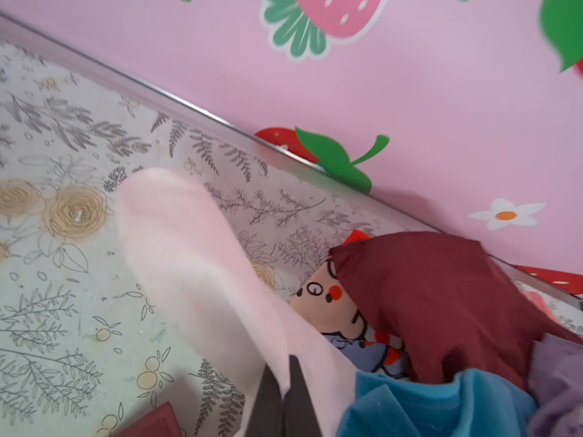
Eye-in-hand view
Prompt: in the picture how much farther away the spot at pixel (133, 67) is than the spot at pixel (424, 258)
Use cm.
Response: 4.4 cm

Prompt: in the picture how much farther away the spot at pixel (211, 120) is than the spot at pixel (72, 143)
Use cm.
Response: 5.9 cm

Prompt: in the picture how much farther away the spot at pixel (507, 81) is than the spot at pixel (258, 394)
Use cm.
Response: 11.7 cm

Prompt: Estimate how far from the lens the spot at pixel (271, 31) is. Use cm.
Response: 20.3 cm

